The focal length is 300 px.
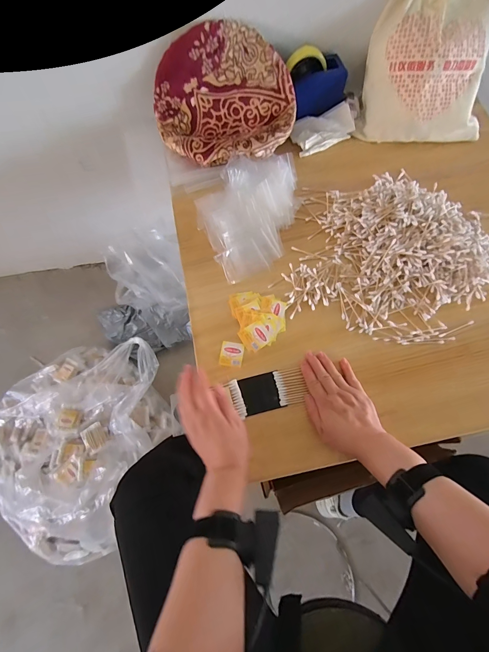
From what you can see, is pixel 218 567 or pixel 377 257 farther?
pixel 377 257

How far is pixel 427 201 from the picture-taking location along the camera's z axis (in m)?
0.560

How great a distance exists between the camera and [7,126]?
1035 millimetres

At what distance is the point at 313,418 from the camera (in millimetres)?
477

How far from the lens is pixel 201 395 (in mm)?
420

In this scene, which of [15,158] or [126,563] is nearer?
[126,563]

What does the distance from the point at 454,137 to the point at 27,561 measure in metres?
1.527

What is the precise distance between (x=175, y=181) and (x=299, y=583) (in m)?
1.053

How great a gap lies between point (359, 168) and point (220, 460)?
0.683m

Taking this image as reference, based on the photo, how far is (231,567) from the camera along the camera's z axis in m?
0.317

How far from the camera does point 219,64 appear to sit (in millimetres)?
585

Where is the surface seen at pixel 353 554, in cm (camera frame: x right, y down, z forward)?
(30.4, 63.7, 84.2)

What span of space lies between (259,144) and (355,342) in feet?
1.412

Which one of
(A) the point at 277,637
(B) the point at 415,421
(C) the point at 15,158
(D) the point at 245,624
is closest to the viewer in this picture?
(D) the point at 245,624

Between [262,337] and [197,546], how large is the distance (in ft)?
1.022

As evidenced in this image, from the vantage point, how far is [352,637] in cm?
46.1

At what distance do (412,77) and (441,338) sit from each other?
0.507 meters

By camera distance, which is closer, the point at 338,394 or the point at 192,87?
the point at 338,394

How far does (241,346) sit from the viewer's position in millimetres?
531

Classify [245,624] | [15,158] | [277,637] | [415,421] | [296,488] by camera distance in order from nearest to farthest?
[245,624] → [277,637] → [415,421] → [296,488] → [15,158]

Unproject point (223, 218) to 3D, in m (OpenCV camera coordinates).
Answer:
(-0.041, -0.209, 0.588)

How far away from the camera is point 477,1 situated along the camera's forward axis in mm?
574

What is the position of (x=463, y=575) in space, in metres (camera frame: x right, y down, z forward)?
(0.222, 0.253, 0.306)
